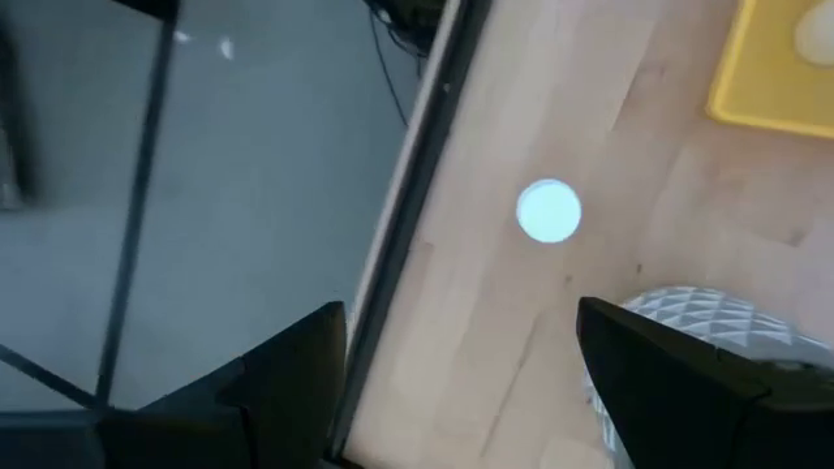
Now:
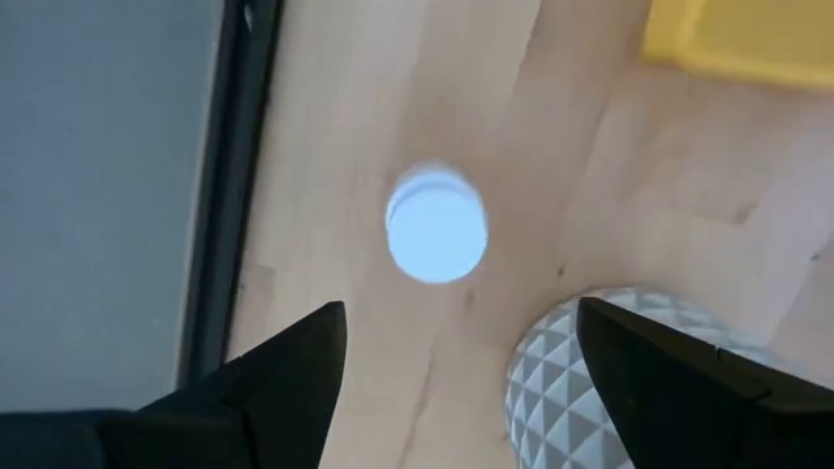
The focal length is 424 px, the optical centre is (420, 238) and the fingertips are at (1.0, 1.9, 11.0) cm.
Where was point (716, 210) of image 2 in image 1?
[771, 232]
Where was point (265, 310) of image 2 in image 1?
[422, 274]
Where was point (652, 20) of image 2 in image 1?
[711, 89]
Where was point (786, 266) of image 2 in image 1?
out of view
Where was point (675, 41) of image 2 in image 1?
[714, 104]
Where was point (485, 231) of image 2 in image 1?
[582, 229]
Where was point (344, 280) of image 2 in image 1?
[480, 258]
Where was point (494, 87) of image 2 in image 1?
[597, 133]
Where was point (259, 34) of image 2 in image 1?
[451, 96]
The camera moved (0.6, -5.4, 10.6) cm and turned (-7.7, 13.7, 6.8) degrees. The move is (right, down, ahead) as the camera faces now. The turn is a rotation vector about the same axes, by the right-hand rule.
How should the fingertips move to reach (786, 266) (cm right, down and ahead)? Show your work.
In image 1: out of view, so can't triangulate
Estimated depth ≈ 22.7 cm
Right of the camera ≈ 19.9 cm
Down from the camera ≈ 1.5 cm
Offset = (right, down, depth) - fingertips = (19.9, 1.5, 22.7) - (1.0, 1.9, 11.0) = (18.9, -0.4, 11.7) cm
Would the fingertips close on that exact spot? no
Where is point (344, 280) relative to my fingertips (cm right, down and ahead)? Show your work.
In image 1: (480, 258)
Lens distortion: small
With the camera's turn undone = (480, 258) rotated by (7.7, -13.7, -6.8) degrees = (377, 200)
Shift in y = 200 - 280 = -80 px
Pixels from centre = 200 - 238 = -38 px
Depth = (focal length * move down - pixels from centre * move ahead) / shift = (424 * (-5.4) - (-38) * 10.6) / (-80) = (-2289.6 - (-402.8)) / (-80) = -1886.8 / (-80) = 23.6 cm
Right of the camera = (x - centre x) * depth / focal length = (344 - 420) * 23.6 / 424 = -4.2 cm
Down from the camera = (y - centre y) * depth / focal length = (280 - 238) * 23.6 / 424 = 2.3 cm
Offset = (right, down, depth) - fingertips = (-4.2, 2.3, 23.6) - (1.0, 1.9, 11.0) = (-5.2, 0.4, 12.6) cm
Would the fingertips close on that exact spot? no
